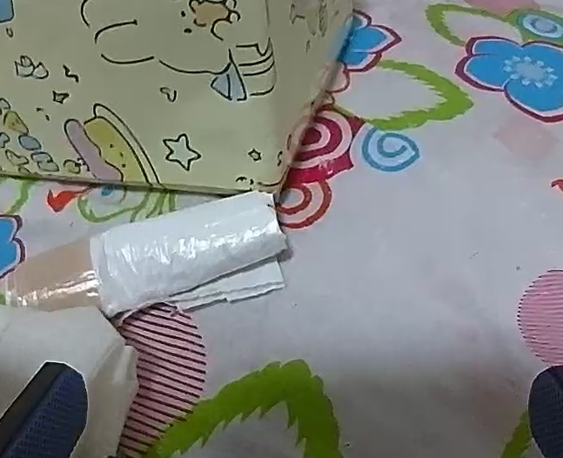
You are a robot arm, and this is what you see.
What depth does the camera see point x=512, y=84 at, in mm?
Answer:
240 mm
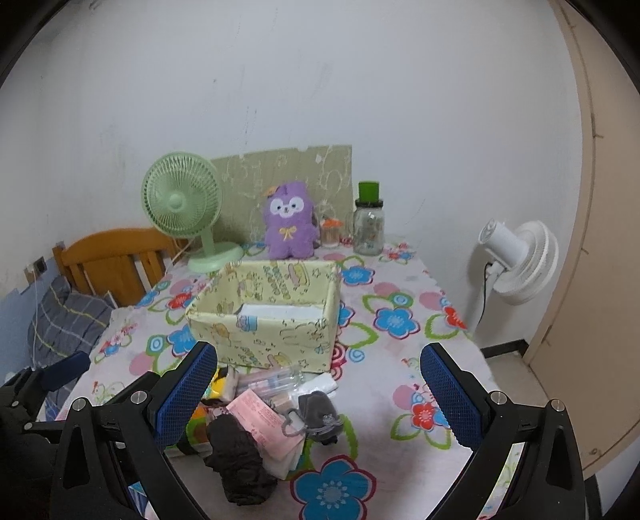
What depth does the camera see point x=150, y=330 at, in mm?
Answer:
402 mm
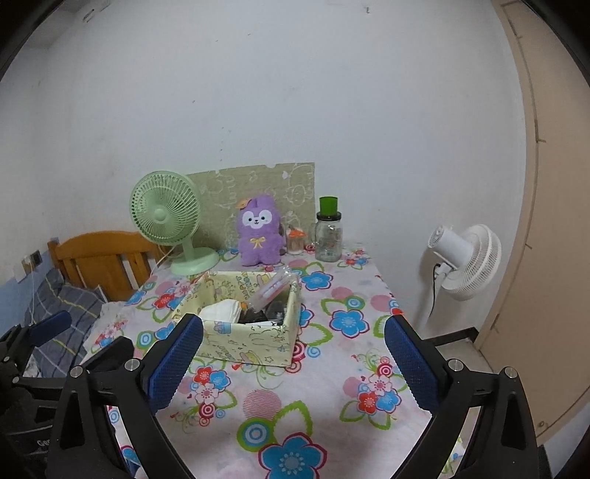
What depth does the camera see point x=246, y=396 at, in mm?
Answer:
291 mm
